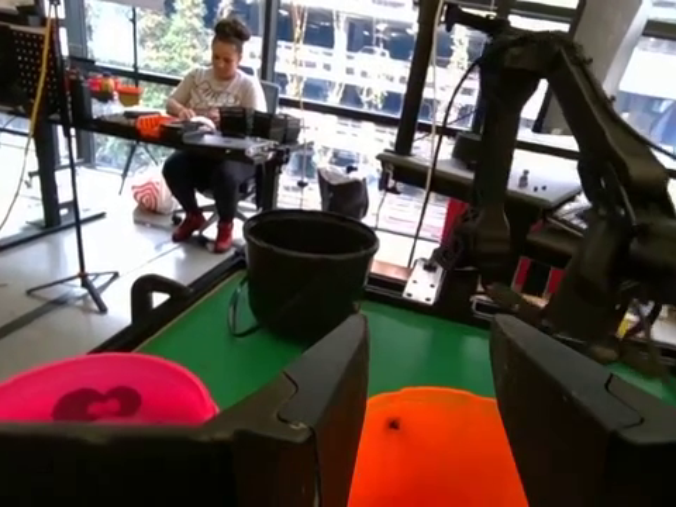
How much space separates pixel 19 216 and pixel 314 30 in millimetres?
2190

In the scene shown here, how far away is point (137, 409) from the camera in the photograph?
1.191 ft

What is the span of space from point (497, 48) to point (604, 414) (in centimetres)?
64.5

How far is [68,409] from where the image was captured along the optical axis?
0.345 metres

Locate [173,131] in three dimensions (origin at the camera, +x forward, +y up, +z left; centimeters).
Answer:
(199.9, 51.8, 69.3)

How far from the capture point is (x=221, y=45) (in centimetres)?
256.3

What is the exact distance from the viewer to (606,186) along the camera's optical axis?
0.448 m

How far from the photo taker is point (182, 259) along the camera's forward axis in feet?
8.886

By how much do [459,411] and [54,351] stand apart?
6.373 ft

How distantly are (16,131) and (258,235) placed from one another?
369.2cm

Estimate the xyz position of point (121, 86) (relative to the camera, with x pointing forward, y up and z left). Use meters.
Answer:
(2.490, 0.879, 1.133)

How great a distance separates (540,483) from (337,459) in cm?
3.6

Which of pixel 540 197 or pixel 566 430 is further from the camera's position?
pixel 540 197

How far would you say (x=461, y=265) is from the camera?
68.7 centimetres

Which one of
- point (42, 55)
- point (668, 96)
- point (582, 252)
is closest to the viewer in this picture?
point (582, 252)

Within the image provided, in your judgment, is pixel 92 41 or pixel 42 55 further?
pixel 92 41

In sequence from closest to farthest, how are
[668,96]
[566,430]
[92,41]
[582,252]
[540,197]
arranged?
[566,430], [582,252], [540,197], [668,96], [92,41]

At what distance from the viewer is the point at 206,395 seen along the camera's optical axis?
12.76 inches

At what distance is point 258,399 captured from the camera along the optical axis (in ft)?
0.221

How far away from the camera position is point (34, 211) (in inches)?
116.68

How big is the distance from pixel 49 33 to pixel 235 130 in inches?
31.31

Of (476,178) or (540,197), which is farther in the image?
(540,197)

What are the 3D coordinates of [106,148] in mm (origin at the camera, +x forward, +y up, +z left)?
(3602, 798, 1753)
